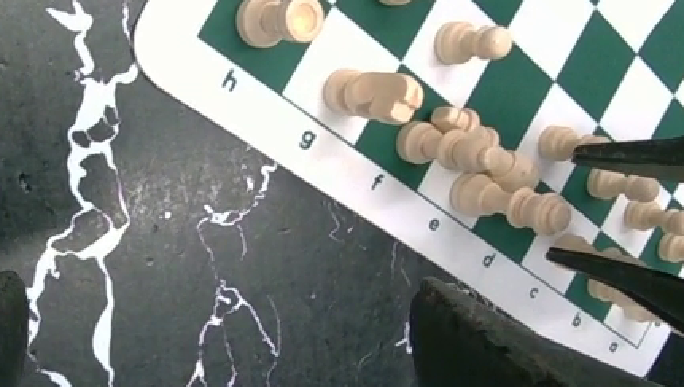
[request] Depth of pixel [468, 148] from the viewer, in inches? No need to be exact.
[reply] around 10 in
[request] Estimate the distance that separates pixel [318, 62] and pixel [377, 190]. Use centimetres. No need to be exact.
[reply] around 6 cm
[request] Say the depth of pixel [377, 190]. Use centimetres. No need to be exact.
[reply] around 27 cm
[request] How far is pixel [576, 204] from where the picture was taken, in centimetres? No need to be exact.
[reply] around 34 cm
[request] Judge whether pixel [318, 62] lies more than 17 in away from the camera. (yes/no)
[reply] no
